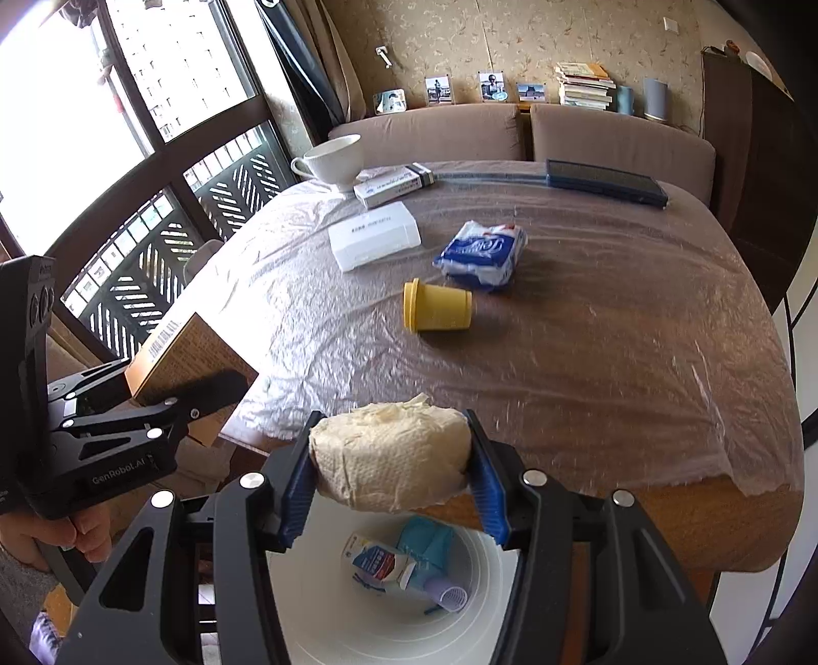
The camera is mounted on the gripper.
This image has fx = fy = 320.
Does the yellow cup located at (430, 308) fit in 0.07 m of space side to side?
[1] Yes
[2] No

1

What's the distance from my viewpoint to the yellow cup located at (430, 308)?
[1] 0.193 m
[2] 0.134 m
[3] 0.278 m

1

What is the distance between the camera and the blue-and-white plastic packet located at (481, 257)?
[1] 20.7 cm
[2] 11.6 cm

1

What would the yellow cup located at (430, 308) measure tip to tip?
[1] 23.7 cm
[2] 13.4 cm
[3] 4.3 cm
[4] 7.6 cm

3

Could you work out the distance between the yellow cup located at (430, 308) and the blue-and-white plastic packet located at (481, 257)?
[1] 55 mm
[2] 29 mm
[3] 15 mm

1

